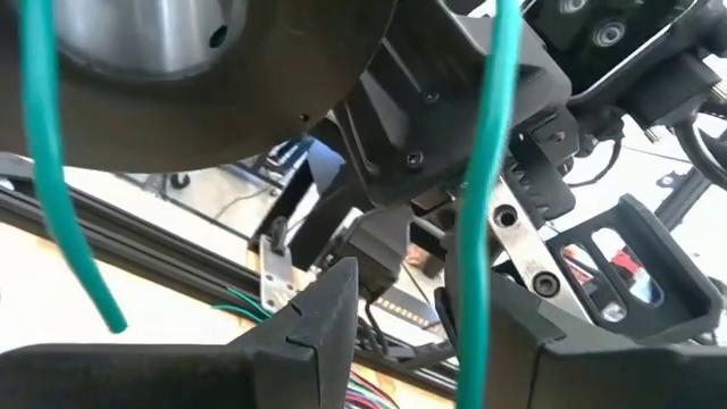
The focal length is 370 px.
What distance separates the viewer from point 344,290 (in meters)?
0.081

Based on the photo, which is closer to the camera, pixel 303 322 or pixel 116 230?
pixel 303 322

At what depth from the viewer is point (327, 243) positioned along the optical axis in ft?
1.535

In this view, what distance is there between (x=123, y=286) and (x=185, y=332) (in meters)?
0.067

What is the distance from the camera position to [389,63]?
0.102m

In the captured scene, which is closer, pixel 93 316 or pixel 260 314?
pixel 93 316

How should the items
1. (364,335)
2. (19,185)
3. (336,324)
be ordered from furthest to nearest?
(364,335), (19,185), (336,324)

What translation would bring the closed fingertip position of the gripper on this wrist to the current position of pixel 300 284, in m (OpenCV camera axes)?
(-0.094, 0.078, 0.356)

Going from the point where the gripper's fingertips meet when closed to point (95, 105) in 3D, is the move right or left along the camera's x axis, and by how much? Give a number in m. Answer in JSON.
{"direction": "left", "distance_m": 0.068}

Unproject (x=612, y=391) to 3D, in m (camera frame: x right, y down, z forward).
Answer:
(0.029, 0.022, 0.044)

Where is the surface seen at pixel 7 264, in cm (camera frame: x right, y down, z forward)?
(-26.2, 4.1, 26.6)

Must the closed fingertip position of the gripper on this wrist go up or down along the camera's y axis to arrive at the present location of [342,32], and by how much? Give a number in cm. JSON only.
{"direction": "up", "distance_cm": 5.8}

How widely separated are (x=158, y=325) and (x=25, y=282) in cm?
9.5

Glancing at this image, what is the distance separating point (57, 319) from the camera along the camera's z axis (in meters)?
0.254

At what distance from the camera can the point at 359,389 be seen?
39.0 centimetres

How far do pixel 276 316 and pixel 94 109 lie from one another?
0.060 metres

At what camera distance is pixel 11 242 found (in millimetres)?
283

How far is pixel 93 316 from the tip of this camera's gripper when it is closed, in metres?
0.278

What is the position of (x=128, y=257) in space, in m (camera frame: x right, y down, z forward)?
(-0.224, 0.047, 0.344)

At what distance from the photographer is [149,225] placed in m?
0.385

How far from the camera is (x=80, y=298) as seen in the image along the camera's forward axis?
27.9cm

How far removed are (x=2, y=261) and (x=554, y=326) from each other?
36.0 cm

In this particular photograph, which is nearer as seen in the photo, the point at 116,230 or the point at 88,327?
the point at 88,327

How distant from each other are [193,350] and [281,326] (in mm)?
30

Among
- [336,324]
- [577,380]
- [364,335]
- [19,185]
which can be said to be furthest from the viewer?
[364,335]

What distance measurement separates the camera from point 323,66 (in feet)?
0.286

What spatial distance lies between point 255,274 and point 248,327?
71 millimetres
